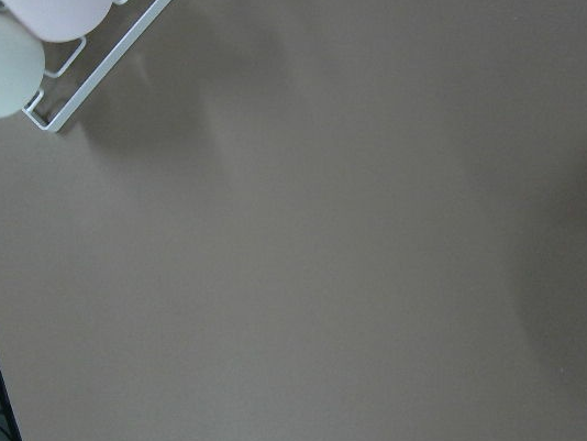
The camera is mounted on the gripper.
Estimate how far from the lens the spot at pixel (475, 143) is. Answer in meters. -> 0.403m
What's the range from the camera to the spot at pixel (292, 105) in meters? -> 0.429m
Give me the depth of the spot at pixel (364, 140). Answer in meters. -> 0.419m
What's the range from the camera to the spot at pixel (92, 390) in meters? -> 0.462m
Depth reading at the spot at pixel (377, 194) in meters? -> 0.417m
How much is the distance from the spot at pixel (377, 194) to the spot at pixel (292, 105) in meters? -> 0.103m
Depth of the spot at pixel (146, 372) from the viewer in meters? -> 0.453m
